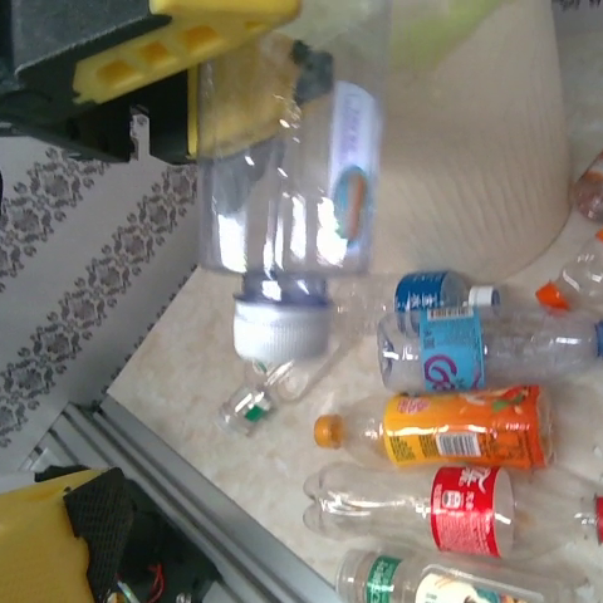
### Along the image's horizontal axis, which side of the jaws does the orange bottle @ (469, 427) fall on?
right

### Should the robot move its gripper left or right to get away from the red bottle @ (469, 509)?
left

